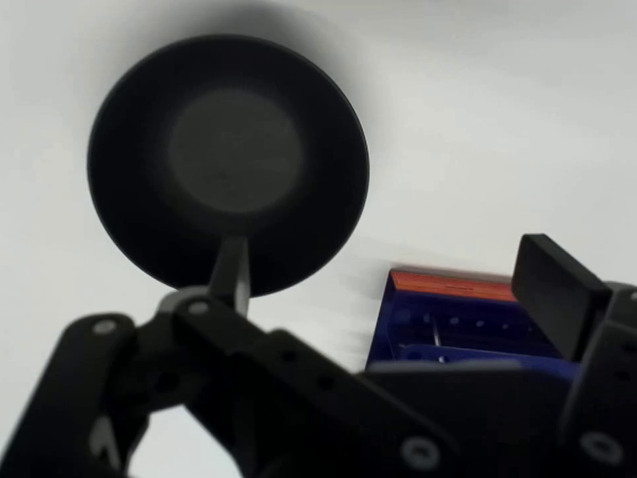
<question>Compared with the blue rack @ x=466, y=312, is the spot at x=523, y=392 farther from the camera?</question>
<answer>no</answer>
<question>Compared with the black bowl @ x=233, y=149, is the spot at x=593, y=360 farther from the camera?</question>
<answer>no</answer>
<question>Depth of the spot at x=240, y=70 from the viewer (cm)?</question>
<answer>33.7 cm</answer>
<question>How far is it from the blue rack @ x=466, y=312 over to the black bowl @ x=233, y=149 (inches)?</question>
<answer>9.1 in</answer>
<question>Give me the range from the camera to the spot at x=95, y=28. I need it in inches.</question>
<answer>13.3 in</answer>
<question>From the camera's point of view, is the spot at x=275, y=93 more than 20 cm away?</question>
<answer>yes</answer>
